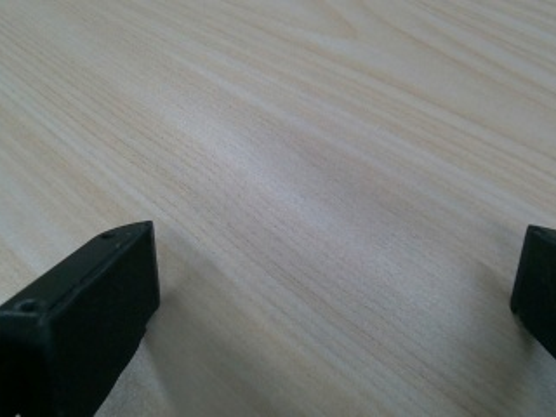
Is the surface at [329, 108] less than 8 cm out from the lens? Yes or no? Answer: no
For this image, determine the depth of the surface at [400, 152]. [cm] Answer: 12.0 cm
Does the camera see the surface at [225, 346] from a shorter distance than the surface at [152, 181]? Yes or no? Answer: yes
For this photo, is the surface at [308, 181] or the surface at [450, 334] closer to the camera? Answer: the surface at [450, 334]
